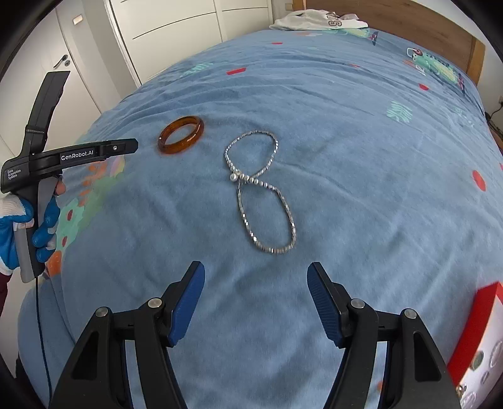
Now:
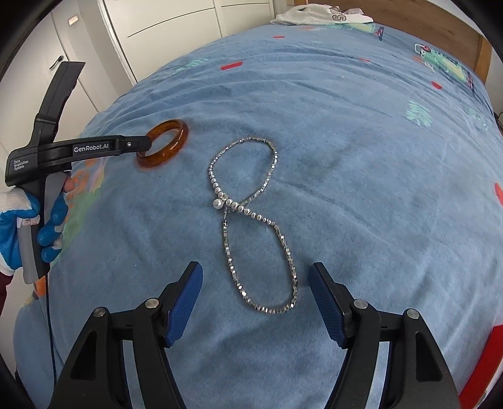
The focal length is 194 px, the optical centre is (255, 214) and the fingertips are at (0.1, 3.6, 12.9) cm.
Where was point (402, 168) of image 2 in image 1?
[378, 153]
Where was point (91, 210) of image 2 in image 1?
[112, 191]
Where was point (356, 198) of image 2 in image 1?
[338, 173]
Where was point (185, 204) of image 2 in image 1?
[206, 179]
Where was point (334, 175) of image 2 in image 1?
[321, 157]
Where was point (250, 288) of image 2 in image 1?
[260, 235]
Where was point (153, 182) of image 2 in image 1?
[176, 164]
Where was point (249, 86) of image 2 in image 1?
[252, 89]
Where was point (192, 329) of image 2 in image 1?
[212, 274]
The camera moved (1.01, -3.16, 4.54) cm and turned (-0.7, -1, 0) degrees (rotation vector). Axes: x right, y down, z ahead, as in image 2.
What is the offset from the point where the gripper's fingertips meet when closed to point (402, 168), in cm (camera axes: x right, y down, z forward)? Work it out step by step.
In image 1: (378, 153)
Lens distortion: too large to triangulate
Depth by eye ≈ 14.2 cm
Right of the camera ≈ 13.9 cm
Down from the camera ≈ -4.4 cm
Offset = (right, down, depth) - fingertips = (13.9, -4.4, 14.2) - (0.1, 3.6, 12.9) = (13.8, -8.0, 1.3) cm
Is that point where the fingertips would close? no
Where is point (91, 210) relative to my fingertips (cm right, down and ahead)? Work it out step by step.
In image 1: (112, 191)
Lens distortion: too large to triangulate
Depth by eye ≈ 18.6 cm
Right of the camera ≈ -21.5 cm
Down from the camera ≈ -0.6 cm
Offset = (right, down, depth) - fingertips = (-21.5, -0.6, 18.6) - (0.1, 3.6, 12.9) = (-21.6, -4.2, 5.7) cm
Is that point where the fingertips would close? no
